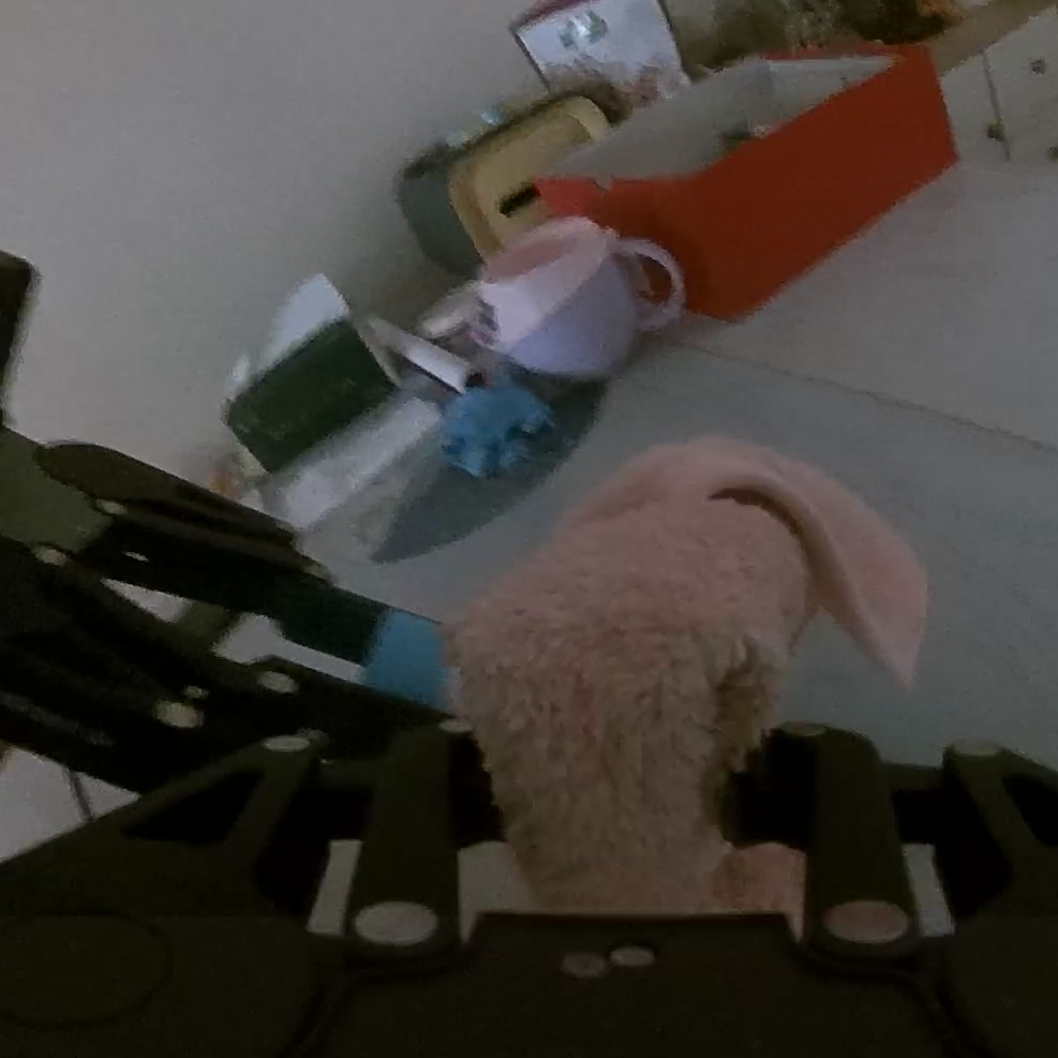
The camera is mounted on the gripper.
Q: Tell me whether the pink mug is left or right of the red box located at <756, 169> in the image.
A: left
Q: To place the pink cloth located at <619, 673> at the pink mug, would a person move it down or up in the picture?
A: up
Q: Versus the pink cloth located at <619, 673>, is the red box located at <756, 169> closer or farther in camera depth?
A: farther
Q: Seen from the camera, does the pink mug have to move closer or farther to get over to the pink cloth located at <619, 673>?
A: closer
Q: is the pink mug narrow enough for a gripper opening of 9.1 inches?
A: yes
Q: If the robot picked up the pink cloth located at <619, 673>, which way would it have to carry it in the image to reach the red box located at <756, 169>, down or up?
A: up
